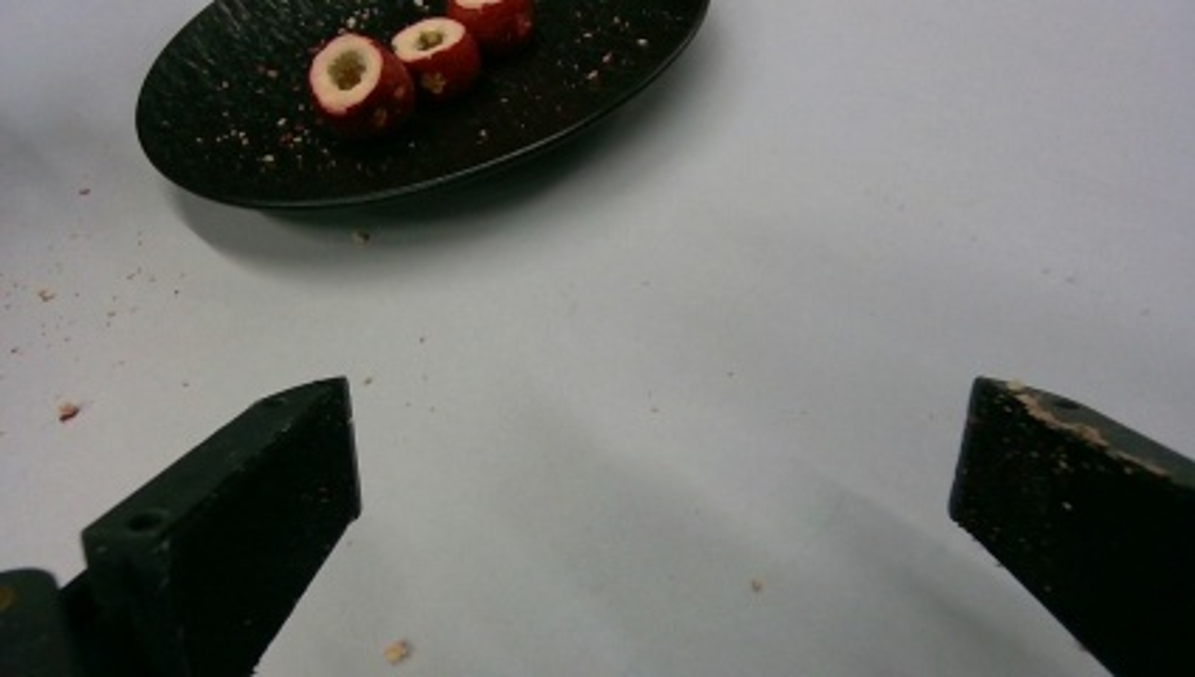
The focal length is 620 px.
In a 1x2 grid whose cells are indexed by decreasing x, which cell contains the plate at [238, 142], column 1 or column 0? column 1
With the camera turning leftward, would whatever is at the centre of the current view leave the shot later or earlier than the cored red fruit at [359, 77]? earlier
